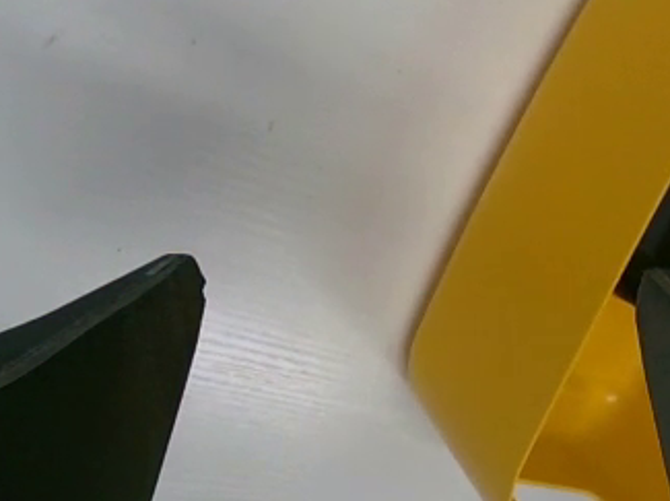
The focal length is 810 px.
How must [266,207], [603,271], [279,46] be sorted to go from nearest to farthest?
[603,271]
[279,46]
[266,207]

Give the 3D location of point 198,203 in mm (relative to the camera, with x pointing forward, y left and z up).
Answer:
(346, 55, 20)

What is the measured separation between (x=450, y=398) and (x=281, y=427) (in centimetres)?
8.9

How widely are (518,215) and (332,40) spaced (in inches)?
4.44

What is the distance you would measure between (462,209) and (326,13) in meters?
0.124

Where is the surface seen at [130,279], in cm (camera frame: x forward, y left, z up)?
(13.7, 3.2, -0.4)

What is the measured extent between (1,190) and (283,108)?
111 millimetres

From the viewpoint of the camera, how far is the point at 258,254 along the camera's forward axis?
367 millimetres

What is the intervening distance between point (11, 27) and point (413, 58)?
16.2 centimetres

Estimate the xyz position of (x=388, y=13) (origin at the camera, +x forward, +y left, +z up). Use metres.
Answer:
(0.346, -0.023, 0.103)

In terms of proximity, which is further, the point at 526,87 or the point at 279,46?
the point at 526,87

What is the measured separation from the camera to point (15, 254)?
326 millimetres

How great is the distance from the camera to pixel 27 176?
31.6 centimetres

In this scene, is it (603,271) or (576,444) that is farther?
(576,444)

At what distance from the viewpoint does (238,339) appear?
1.247 ft

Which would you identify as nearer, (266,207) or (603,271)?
(603,271)

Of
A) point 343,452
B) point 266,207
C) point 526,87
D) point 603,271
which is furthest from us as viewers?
point 343,452

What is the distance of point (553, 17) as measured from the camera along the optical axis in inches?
14.97

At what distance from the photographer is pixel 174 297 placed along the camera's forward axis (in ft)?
0.475

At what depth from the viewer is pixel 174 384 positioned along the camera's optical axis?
0.146 m

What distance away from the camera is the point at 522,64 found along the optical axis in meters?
0.384

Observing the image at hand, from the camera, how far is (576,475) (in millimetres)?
448

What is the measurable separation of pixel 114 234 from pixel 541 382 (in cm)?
17.9
